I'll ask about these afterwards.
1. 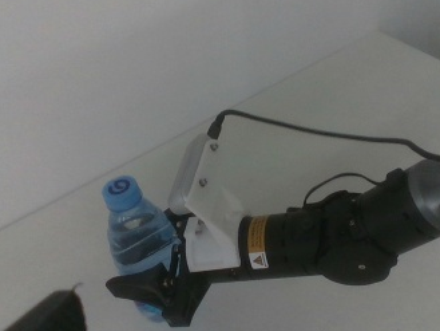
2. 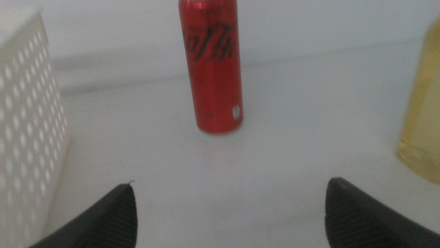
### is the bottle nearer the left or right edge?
right

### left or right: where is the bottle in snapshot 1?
left

